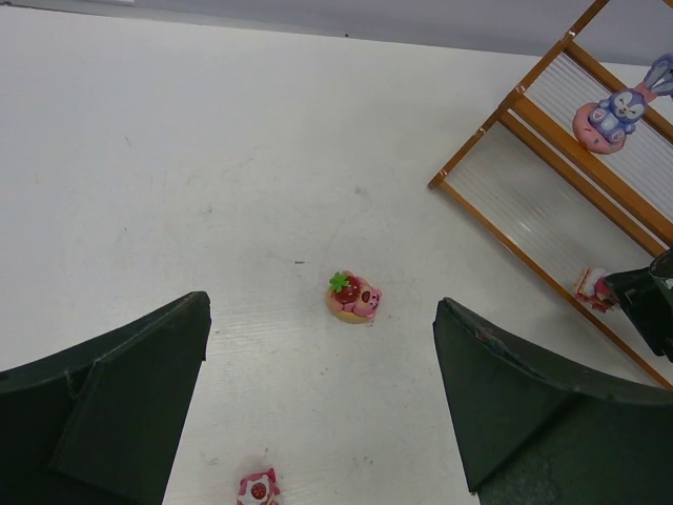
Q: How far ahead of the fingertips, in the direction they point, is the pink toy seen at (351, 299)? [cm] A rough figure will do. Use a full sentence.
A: The axial distance from the jaws to the pink toy seen at (351, 299) is 17 centimetres.
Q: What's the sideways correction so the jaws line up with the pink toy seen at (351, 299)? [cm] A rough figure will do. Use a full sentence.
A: Measured left/right from the fingertips, the pink toy seen at (351, 299) sits 2 centimetres to the right.
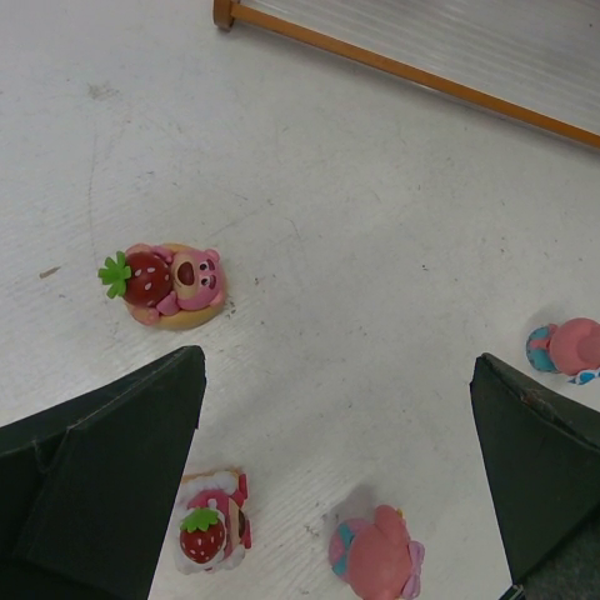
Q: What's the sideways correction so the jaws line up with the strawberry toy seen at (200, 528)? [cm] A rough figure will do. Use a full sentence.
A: Measured left/right from the fingertips, the strawberry toy seen at (200, 528) sits 7 centimetres to the left.
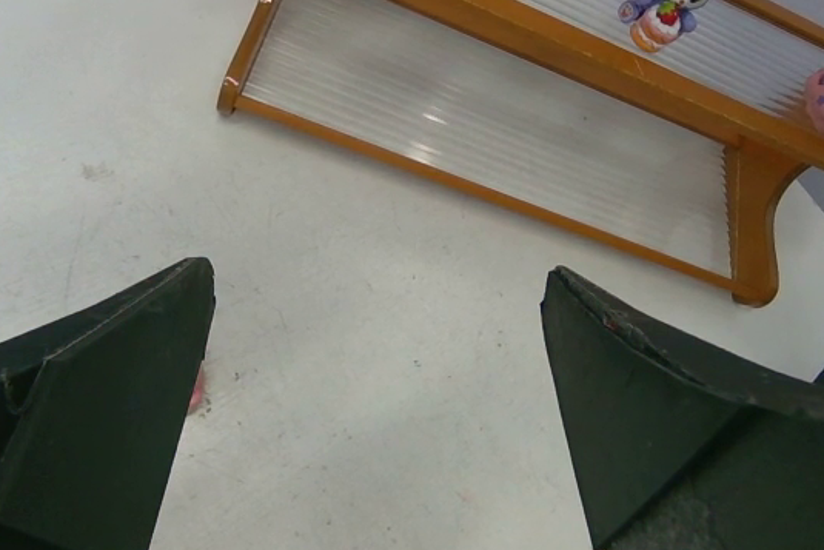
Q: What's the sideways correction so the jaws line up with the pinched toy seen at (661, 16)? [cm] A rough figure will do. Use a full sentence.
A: Measured left/right from the fingertips, the pinched toy seen at (661, 16) sits 17 centimetres to the right.
